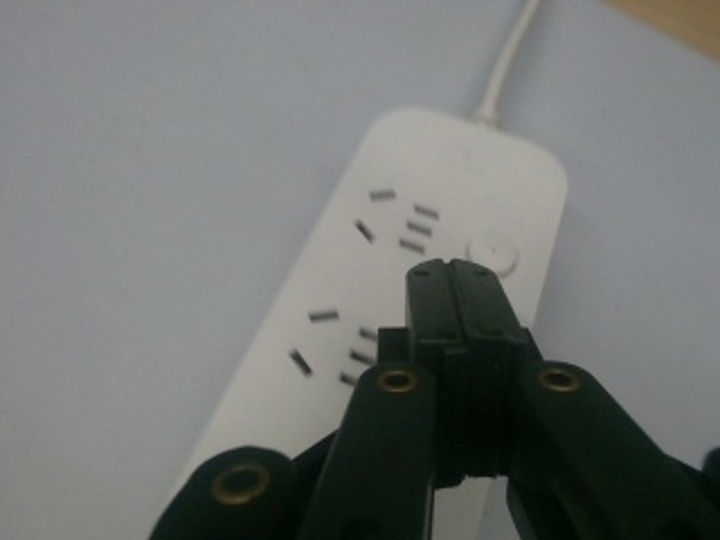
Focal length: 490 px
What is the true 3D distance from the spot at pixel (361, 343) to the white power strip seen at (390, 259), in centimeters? Approximately 2.5 cm.
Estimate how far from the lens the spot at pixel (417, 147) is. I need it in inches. Approximately 6.1 in.
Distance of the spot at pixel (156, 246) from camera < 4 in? No.
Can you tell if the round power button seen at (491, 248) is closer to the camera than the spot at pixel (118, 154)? Yes.
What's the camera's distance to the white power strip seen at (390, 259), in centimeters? Approximately 13.6 cm.
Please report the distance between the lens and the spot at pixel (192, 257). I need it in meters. Approximately 0.172 m.
